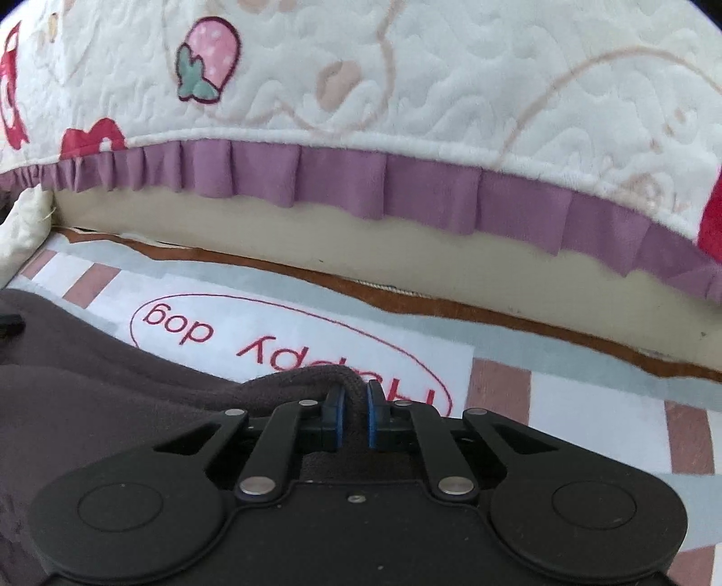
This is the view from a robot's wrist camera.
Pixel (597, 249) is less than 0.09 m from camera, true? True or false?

false

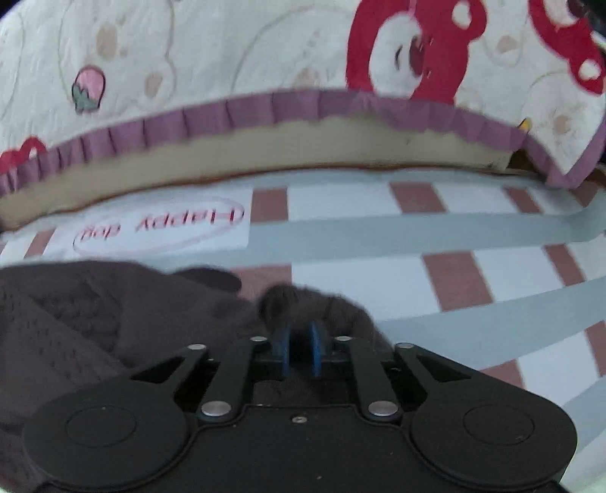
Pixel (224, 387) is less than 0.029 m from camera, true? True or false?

false

